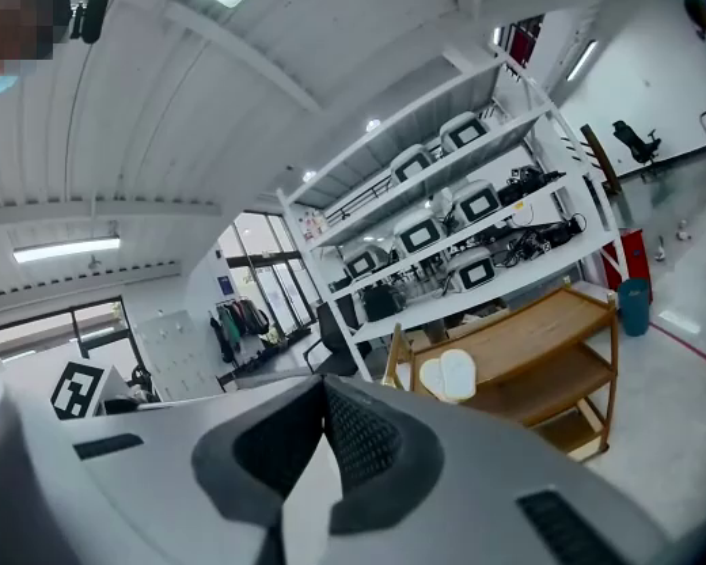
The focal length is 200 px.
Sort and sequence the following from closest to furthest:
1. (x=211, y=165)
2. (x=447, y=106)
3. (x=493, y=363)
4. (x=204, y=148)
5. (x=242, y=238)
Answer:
(x=493, y=363) < (x=447, y=106) < (x=204, y=148) < (x=211, y=165) < (x=242, y=238)

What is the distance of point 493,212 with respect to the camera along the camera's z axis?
3.845 ft

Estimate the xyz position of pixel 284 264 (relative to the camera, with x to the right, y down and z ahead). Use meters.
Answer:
(-2.138, -0.572, 6.168)

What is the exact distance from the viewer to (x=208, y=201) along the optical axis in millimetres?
2241

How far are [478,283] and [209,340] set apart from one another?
4278mm

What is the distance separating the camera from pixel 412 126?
1271mm

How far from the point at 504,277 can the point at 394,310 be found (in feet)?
2.699

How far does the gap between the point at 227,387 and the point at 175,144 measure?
3.924 meters

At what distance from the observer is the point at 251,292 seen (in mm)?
4906

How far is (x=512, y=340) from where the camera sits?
564 millimetres

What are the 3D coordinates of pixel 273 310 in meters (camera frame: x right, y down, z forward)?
(-2.160, 0.778, 5.329)

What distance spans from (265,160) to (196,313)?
3151mm

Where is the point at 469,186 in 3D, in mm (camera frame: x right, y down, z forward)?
(768, -611, 1199)

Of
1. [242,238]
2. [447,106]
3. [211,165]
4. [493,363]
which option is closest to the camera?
[493,363]

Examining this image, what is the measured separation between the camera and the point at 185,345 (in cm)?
258.9

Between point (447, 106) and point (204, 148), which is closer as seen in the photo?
point (447, 106)

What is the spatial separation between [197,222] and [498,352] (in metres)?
3.567

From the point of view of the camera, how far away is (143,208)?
4.874ft

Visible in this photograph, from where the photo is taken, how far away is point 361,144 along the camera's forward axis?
1204 mm

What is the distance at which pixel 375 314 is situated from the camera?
1.687 m

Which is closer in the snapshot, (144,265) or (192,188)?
(192,188)

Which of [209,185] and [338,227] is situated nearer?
[338,227]

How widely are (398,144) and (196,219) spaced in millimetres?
2658
